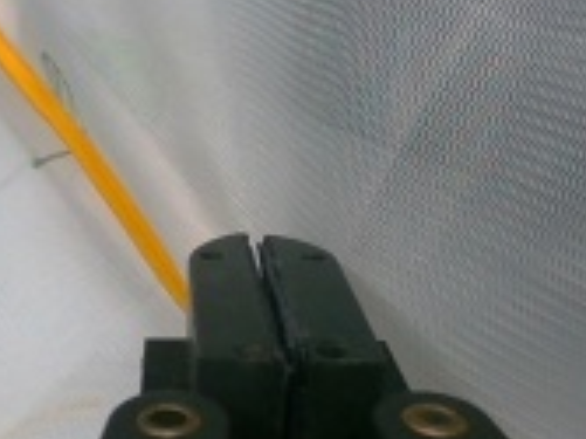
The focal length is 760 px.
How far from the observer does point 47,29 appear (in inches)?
8.18

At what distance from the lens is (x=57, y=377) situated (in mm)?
164

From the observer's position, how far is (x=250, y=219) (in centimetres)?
16.8

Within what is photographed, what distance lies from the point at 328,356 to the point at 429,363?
0.079 meters

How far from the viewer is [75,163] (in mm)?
196

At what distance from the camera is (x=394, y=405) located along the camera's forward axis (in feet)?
0.246

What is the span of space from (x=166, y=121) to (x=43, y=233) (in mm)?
43

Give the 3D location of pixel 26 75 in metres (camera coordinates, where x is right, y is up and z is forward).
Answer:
(-0.073, 0.040, 0.202)

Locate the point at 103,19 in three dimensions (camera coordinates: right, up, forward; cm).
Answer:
(-5.1, 5.3, 20.0)

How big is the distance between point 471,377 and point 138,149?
0.314 feet

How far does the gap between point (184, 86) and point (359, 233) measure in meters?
0.061

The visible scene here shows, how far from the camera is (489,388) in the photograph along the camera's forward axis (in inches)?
5.99

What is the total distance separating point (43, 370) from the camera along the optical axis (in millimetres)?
167

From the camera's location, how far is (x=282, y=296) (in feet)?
0.307

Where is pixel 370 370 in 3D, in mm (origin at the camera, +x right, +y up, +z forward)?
(8, -15, 79)

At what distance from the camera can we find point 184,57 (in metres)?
0.188
